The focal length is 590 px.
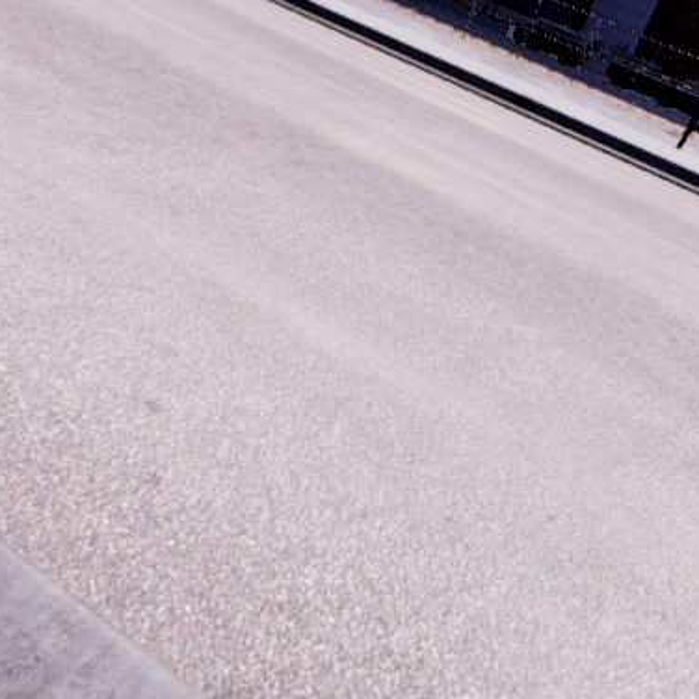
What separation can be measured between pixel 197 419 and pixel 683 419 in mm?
2419

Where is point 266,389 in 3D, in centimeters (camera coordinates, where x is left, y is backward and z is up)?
(29, -229, -14)

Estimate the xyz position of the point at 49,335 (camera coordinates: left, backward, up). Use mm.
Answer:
(1009, -2238, 55)

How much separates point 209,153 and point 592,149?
782 centimetres

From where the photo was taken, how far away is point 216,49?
22.5 ft

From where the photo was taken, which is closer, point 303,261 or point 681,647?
point 681,647

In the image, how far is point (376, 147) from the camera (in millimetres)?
5505

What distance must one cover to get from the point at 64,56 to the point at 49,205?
2648mm

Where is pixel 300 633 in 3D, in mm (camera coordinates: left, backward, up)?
(109, -1559, -709)

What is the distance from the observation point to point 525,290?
12.3 ft

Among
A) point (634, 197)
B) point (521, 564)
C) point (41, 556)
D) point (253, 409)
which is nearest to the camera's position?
point (41, 556)

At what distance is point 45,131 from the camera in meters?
3.66

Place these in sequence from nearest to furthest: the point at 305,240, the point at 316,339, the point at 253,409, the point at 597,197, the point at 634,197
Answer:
the point at 253,409
the point at 316,339
the point at 305,240
the point at 597,197
the point at 634,197

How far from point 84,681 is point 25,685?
0.33 feet

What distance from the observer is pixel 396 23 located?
18602mm

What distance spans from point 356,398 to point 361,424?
0.49 feet

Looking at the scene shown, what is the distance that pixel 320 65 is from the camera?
802 cm

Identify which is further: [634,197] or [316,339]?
[634,197]

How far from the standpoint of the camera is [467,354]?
2890mm

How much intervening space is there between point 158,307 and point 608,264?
3.69 m

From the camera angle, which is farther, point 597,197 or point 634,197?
point 634,197

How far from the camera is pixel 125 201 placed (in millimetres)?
3215

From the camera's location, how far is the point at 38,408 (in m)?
1.96
